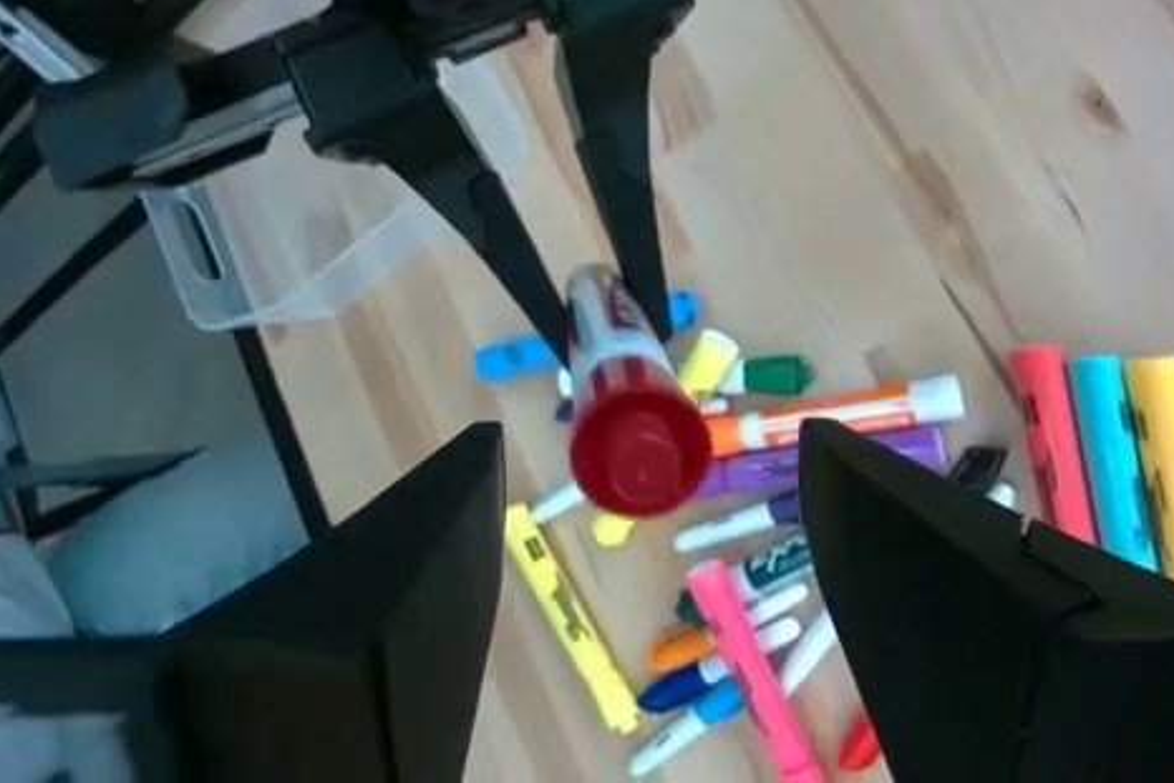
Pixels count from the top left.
Going straight from the red marker at (1036, 358) to the light blue marker at (1097, 368) covers 20 mm.
From where the picture was taken, the red marker at (1036, 358) is about 314 mm away.
The red cap at (638, 444) is roughly 18 mm across.
Between the light blue marker at (1097, 368) and the red cap at (638, 444), the nearer to the camera turns out to be the red cap.
The pink highlighter at (711, 585) lies at roughly 351 mm from the camera.
